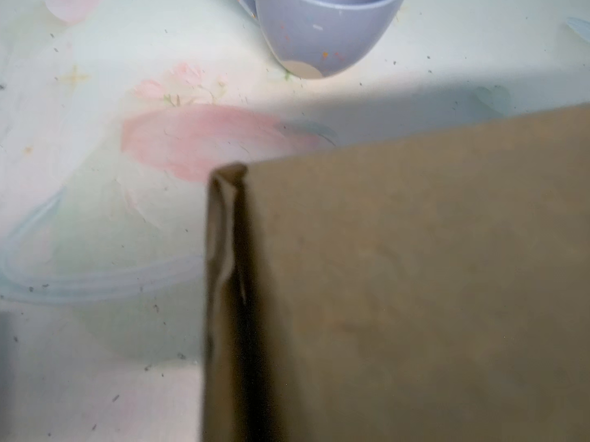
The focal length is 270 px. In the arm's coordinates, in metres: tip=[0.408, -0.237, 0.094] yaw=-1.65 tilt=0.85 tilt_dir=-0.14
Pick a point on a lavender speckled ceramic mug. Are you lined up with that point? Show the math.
Lavender speckled ceramic mug: pixel (325, 6)
Where the gripper would land if it went straight down: (245, 360)
Error right in the picture ≈ 0.047 m
Error up in the picture ≈ 0.199 m
Picture right, in the arm's axes = (cos(yaw), sin(yaw)) = (cos(-1.65), sin(-1.65)) = (-0.079, -0.997)
Picture up, in the arm's axes = (-sin(yaw), cos(yaw)) = (0.997, -0.079)
Move = error right × picture right + error up × picture up = 0.047 × (-0.079, -0.997) + 0.199 × (0.997, -0.079) = (0.195, -0.063) m
Target = tip + move = (0.408, -0.237) + (0.195, -0.063) = (0.603, -0.300) m
Length of the move = √(0.195² + (-0.063)²) = 0.205 m
Lined up (within 0.02 m)? 0.205 ≥ 0.02, so no
